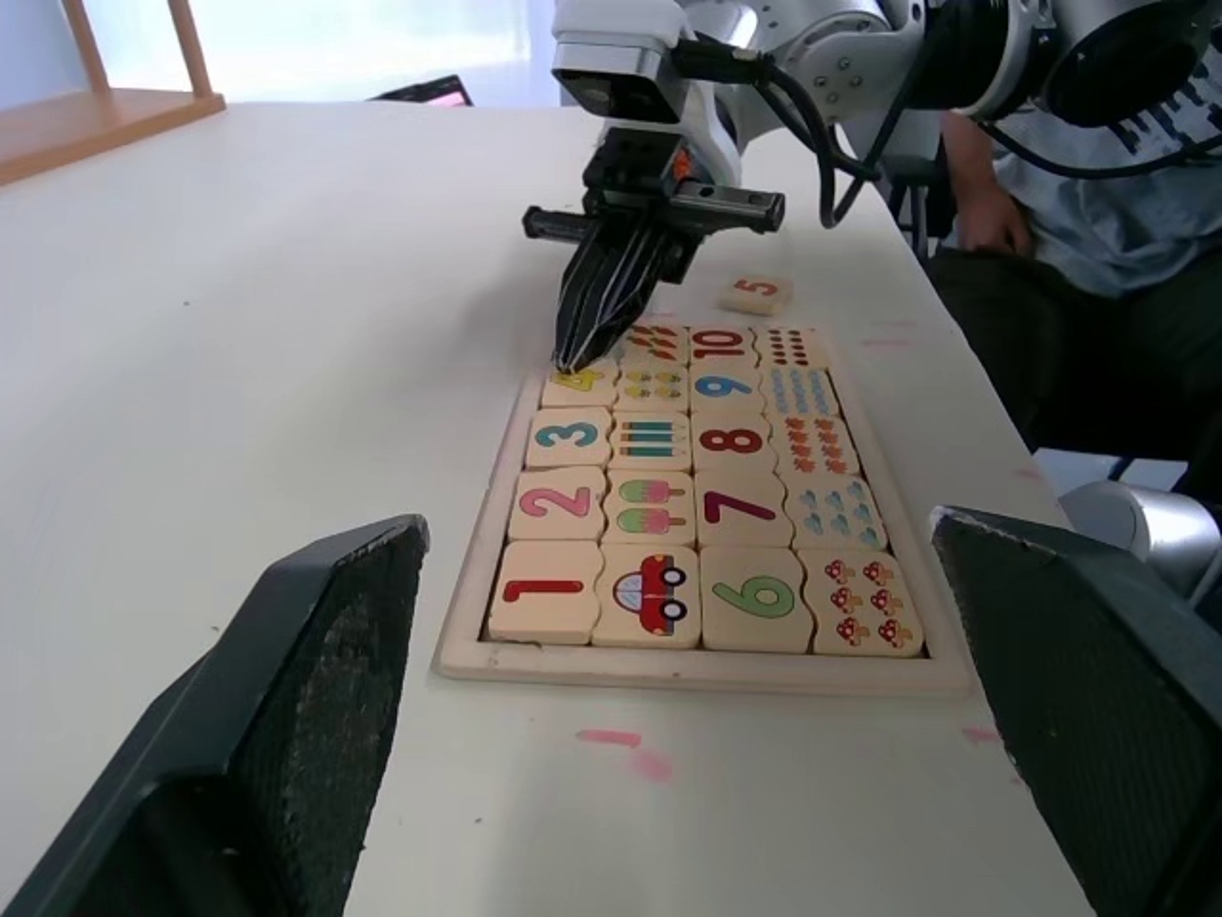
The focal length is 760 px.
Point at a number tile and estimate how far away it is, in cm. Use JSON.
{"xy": [753, 606], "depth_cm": 19.9}
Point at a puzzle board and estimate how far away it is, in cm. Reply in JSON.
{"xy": [694, 524], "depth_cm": 22.6}
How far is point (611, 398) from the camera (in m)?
0.284
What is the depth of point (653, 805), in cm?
15.7
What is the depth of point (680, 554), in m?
0.214
